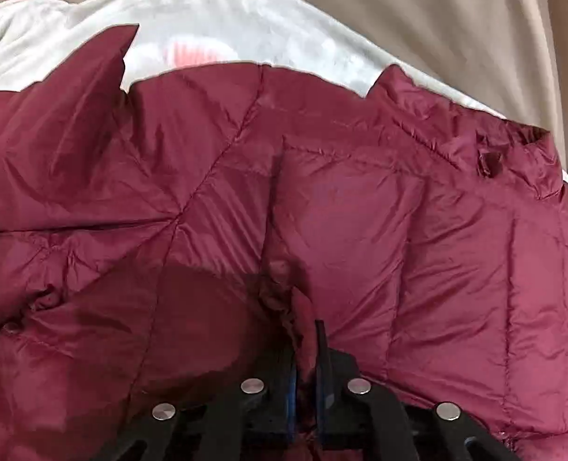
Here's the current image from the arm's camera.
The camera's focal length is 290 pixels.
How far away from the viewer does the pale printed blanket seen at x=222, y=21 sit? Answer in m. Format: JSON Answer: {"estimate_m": 0.202}
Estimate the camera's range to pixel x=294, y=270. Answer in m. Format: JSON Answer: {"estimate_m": 0.127}
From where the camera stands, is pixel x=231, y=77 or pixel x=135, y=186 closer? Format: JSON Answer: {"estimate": "pixel x=135, y=186"}
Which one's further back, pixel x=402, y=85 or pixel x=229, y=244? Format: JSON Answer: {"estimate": "pixel x=402, y=85"}
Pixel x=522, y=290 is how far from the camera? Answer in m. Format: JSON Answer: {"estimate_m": 0.138}
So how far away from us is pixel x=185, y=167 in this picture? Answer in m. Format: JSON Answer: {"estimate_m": 0.145}
